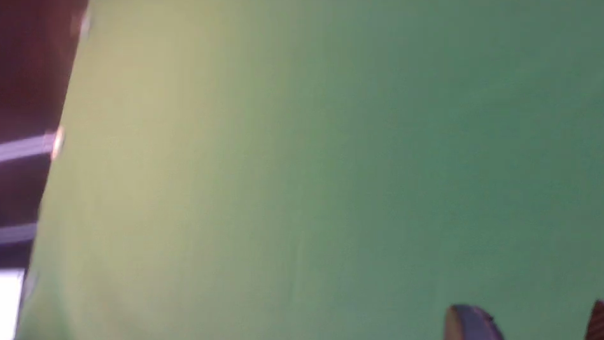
distance point (289, 150) and point (550, 229)
Measure in cm. Return JSON.

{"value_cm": 35.3}

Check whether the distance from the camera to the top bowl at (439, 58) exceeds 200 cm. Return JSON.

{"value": null}

Where in the image do you see a green backdrop, and how far from the camera (in cm)? Return JSON.

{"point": [354, 178], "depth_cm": 76.2}

